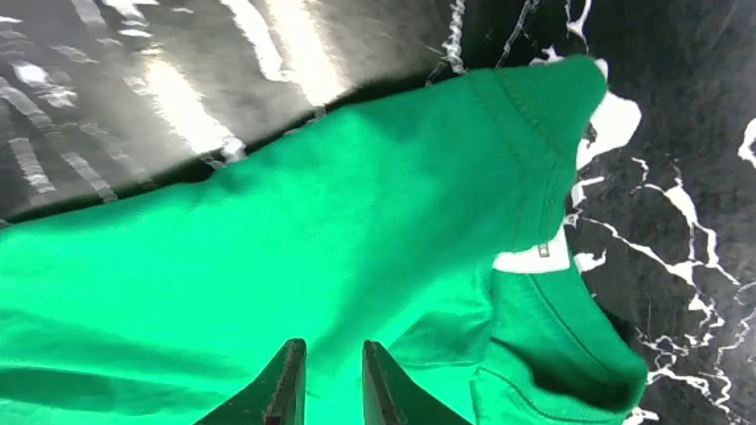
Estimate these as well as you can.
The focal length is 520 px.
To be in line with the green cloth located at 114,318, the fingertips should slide 12 cm left.
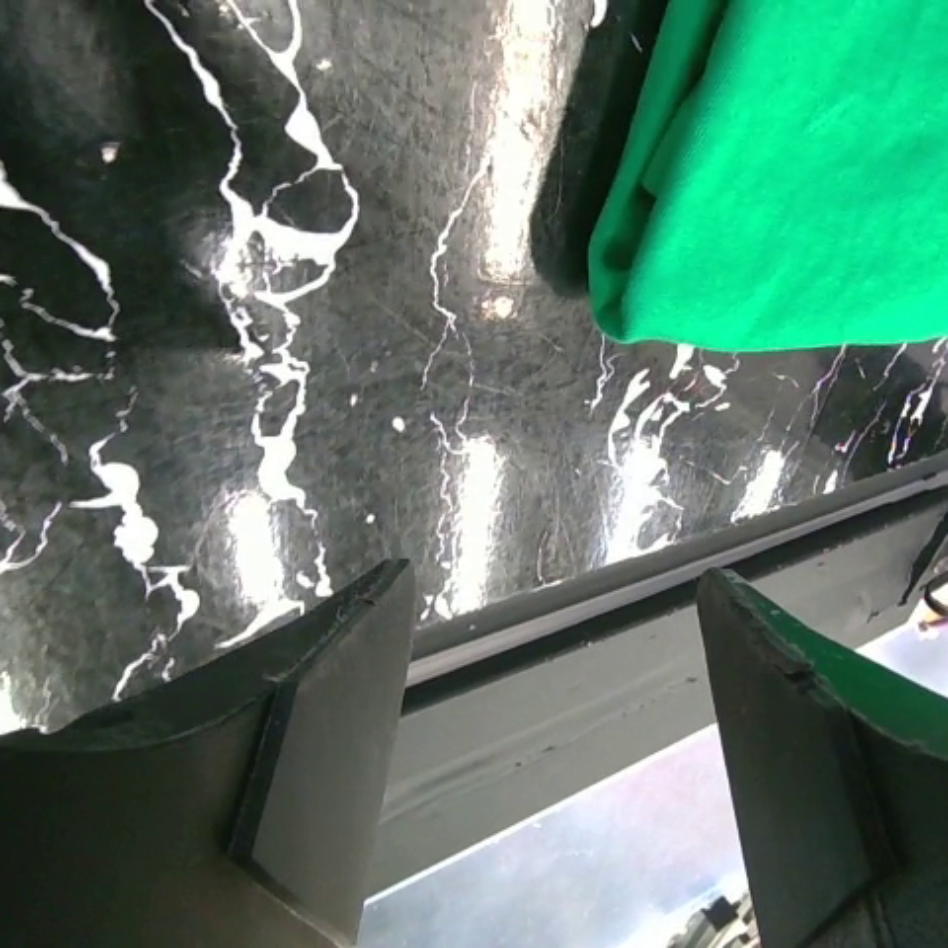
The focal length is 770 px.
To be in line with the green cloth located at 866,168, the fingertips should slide 8 cm right.
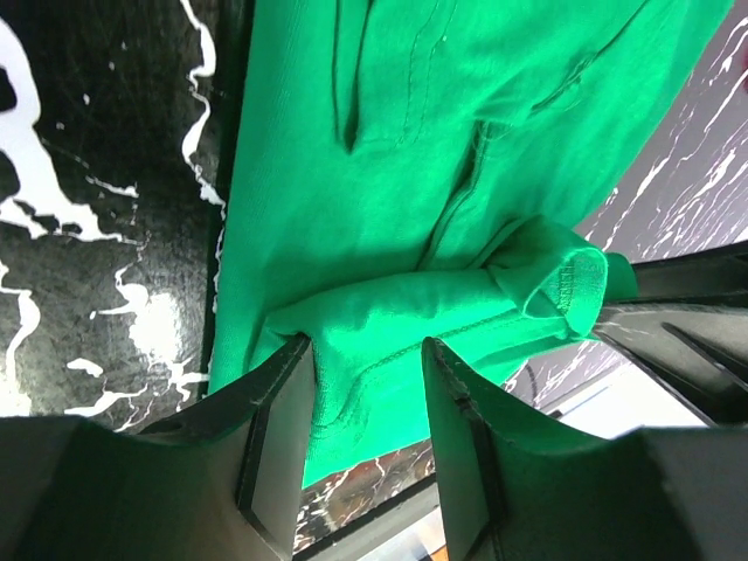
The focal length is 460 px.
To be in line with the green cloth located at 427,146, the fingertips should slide 2 cm right.
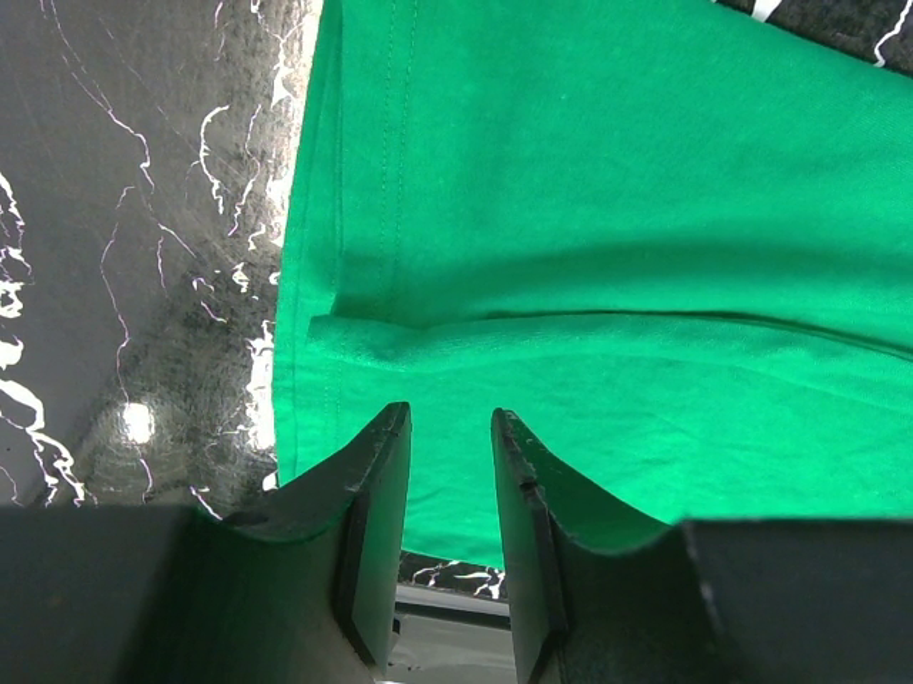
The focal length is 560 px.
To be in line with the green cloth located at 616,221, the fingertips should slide 6 cm right.
